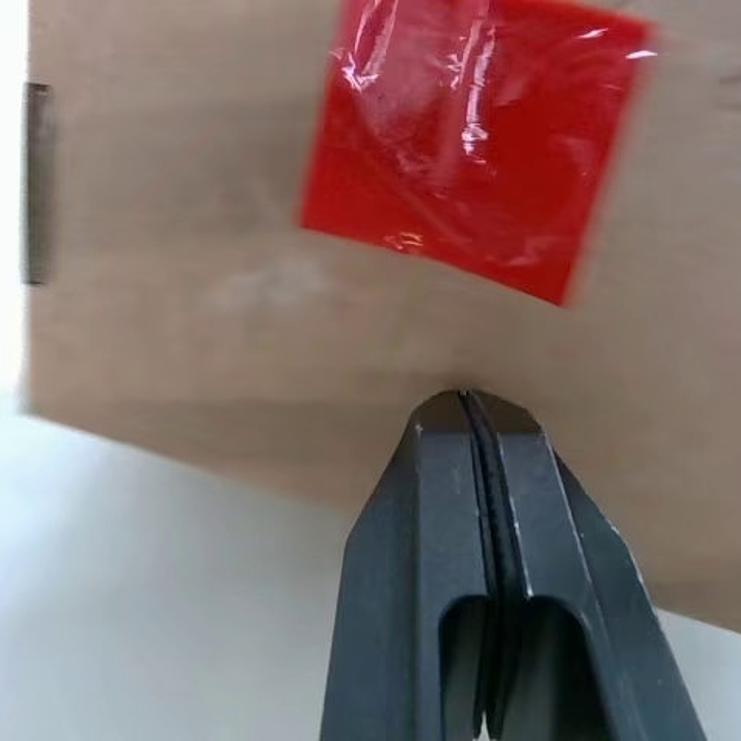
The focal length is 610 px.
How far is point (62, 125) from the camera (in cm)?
9.3
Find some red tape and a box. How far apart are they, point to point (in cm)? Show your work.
Red tape: pixel (468, 138), depth ≈ 8.2 cm
Box: pixel (207, 278), depth ≈ 9.4 cm
Offset across the image ≈ 4.3 cm
Depth offset = 9.4 − 8.2 = 1.2 cm
Distance = √(offset across the image² + depth offset²) = √(4.3² + 1.2²) = 4.5 cm
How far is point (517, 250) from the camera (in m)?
0.087
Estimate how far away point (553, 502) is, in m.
0.066
